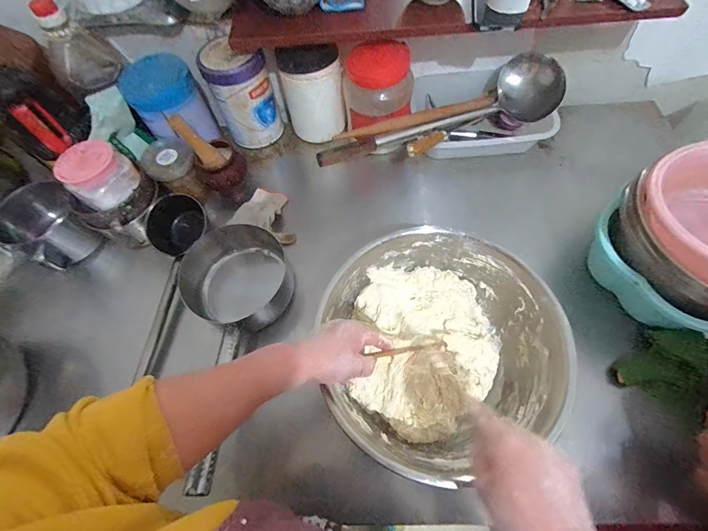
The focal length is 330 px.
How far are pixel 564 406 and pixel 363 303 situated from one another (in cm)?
29.8

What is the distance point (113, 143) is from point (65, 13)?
0.720ft

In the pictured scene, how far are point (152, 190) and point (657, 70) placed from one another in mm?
1137

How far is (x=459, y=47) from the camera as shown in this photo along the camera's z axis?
0.731 m

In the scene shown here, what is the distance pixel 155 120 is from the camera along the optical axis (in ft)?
2.177

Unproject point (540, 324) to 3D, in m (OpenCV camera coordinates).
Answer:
(0.266, 0.084, 0.477)

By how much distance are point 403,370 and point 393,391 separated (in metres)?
0.034

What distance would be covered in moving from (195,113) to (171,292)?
372mm

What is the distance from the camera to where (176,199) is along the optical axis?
65.7 centimetres

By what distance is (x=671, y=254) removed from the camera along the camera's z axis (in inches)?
17.99

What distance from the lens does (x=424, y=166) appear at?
737 millimetres

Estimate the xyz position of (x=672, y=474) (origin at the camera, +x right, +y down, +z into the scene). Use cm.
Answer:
(47.3, 31.1, 49.7)

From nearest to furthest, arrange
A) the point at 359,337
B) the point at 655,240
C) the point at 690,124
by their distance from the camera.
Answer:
the point at 359,337 → the point at 655,240 → the point at 690,124

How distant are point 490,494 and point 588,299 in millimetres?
480

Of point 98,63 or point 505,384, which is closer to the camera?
point 505,384

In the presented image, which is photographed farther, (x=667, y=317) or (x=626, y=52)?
(x=626, y=52)

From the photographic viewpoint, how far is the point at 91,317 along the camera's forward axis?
725mm

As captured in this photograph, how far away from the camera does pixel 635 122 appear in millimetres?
801

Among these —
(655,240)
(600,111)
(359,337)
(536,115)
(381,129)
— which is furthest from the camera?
(600,111)

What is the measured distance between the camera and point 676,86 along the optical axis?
81.0 cm

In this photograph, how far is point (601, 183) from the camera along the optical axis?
2.270ft

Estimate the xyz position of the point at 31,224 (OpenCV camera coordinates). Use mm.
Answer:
(-719, -92, 743)

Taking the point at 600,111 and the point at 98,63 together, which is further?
the point at 600,111
